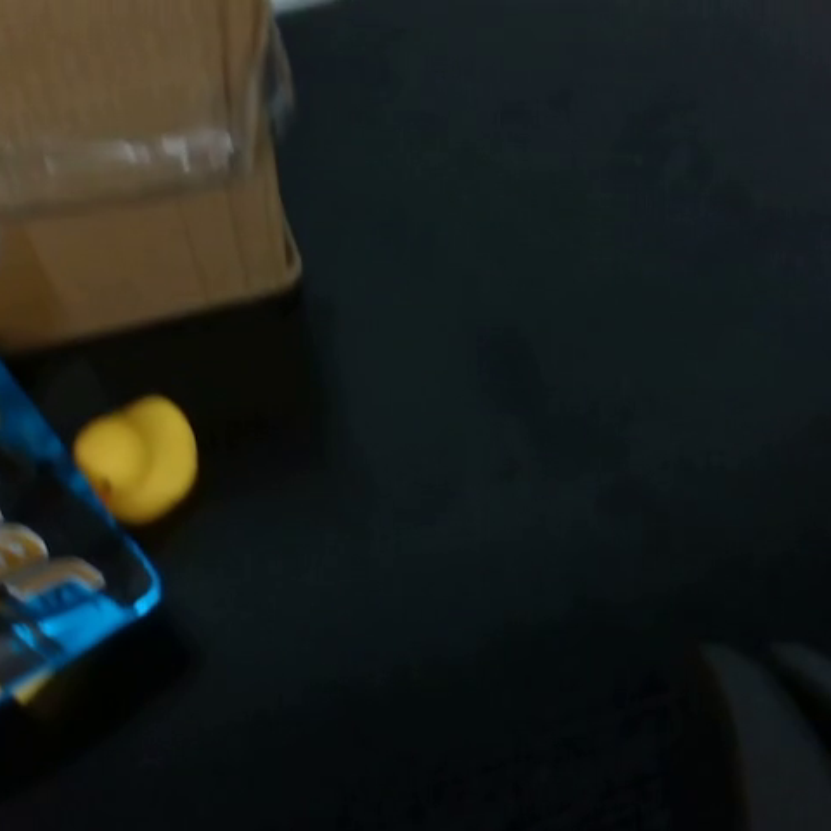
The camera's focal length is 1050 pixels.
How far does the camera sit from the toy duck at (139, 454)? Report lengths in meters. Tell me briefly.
The camera is separated from the toy duck at (139, 454) by 0.41m.
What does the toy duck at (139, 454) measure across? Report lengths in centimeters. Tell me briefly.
A gripper closing on the toy duck at (139, 454) needs an opening of about 5cm.
